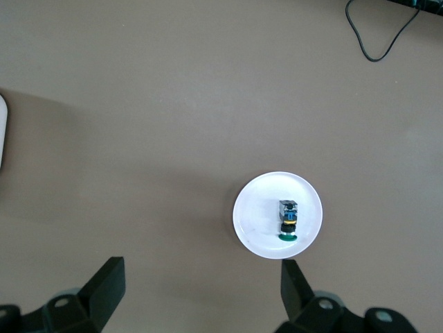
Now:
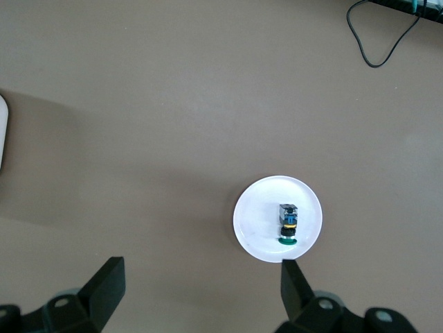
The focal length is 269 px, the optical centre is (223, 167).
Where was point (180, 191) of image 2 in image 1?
[179, 188]
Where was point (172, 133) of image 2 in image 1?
[171, 130]
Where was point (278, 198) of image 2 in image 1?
[278, 194]
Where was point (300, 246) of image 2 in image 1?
[300, 242]
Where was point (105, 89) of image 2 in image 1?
[103, 86]
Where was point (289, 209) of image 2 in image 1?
[289, 205]
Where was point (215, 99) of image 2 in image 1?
[214, 95]
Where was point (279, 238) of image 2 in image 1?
[279, 235]
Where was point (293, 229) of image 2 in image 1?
[293, 225]
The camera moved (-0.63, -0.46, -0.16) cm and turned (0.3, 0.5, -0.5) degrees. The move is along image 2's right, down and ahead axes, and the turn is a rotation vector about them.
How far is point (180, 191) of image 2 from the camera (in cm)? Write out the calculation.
Same point in image 1: (179, 188)
Lens distortion: small
Without the rotation = (179, 188) rotated by (-0.3, -0.5, 0.5) degrees = (176, 189)
Parallax in x = 176 - 180 = -4 px, too small to triangulate
Estimated depth ≈ 56.3 cm
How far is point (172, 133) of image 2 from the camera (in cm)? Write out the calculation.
Same point in image 1: (171, 130)
Lens distortion: small
Without the rotation = (171, 130) rotated by (-0.3, -0.5, 0.5) degrees = (169, 131)
Parallax in x = 169 - 172 = -3 px, too small to triangulate
Estimated depth ≈ 55.0 cm
